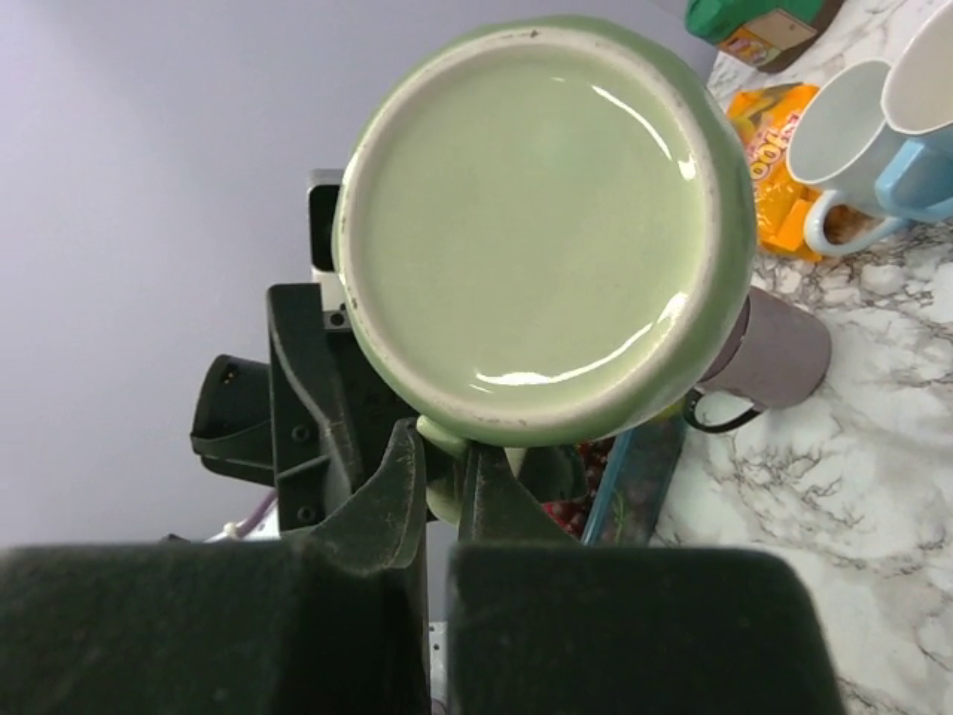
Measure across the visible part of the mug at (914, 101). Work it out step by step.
Actual size ≈ 10.1 cm
Opposite edges: (914, 36), (914, 218)
Size in pixels = 218 − 36 = 182 px
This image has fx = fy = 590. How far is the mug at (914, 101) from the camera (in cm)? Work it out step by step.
Depth = focal length × actual size ÷ size in pixels = 590 × 10.1 ÷ 182 = 32.7 cm
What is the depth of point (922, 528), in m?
0.349
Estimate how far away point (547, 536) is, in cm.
7.9
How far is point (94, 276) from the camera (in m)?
0.689
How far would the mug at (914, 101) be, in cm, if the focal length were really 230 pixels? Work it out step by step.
Depth = focal length × actual size ÷ size in pixels = 230 × 10.1 ÷ 182 = 12.8 cm
